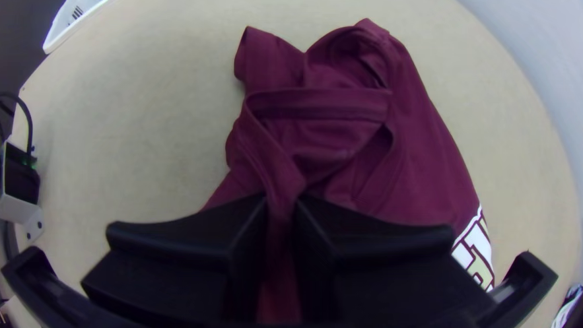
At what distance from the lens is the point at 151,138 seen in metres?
0.150

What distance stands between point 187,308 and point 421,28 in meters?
0.303

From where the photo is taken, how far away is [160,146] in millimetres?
149

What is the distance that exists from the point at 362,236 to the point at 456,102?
0.662ft

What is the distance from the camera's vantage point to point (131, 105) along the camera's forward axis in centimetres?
15.8

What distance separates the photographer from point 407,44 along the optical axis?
18.8 centimetres

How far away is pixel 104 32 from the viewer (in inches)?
7.38

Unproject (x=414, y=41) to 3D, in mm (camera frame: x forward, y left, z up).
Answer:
(191, -134, 125)

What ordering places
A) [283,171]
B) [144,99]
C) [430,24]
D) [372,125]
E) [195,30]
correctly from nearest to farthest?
[283,171] → [372,125] → [144,99] → [195,30] → [430,24]

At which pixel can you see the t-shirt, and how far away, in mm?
(321, 133), 120 mm

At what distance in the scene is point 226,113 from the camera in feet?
0.519

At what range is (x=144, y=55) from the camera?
0.570 feet

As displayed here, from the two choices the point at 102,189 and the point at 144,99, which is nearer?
the point at 102,189

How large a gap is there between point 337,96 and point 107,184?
0.181 metres

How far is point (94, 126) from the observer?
15.0 centimetres

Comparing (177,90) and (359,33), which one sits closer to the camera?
(359,33)

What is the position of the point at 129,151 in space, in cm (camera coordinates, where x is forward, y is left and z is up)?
(14.6, 12.7, 0.6)

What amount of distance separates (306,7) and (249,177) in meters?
0.193
